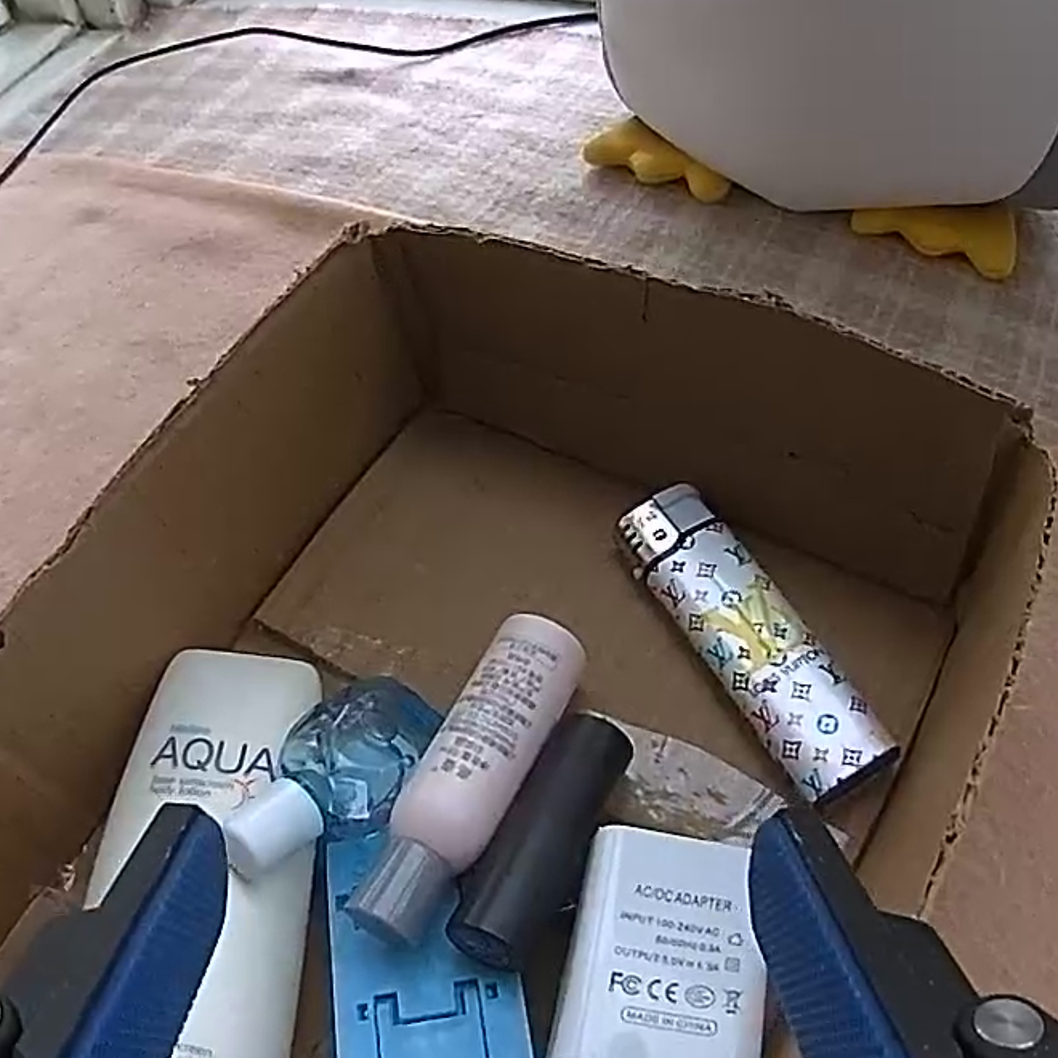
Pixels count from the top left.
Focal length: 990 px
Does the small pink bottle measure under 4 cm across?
yes

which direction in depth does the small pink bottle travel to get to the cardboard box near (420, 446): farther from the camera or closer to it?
farther

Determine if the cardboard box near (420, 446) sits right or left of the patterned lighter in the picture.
left

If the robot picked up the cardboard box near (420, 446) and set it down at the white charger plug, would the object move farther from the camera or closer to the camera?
closer

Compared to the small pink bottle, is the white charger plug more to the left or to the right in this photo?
right

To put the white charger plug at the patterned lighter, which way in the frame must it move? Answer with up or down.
up

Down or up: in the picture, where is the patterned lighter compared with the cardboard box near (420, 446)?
down

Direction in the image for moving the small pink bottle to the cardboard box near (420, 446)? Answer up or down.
up

